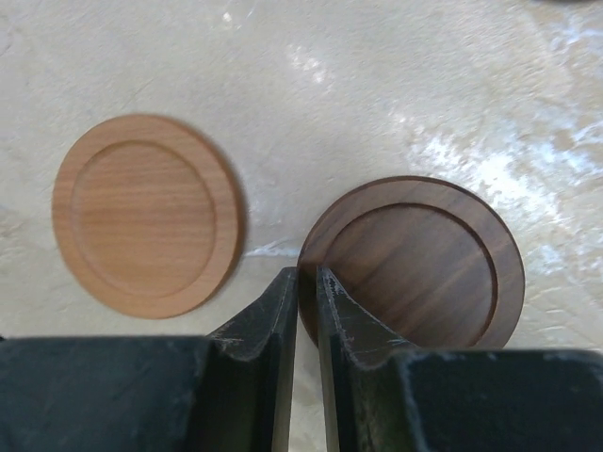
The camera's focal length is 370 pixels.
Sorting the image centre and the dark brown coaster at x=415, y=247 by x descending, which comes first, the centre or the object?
the object
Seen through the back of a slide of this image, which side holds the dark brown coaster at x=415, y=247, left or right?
left
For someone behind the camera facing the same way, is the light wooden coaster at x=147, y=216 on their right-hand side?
no
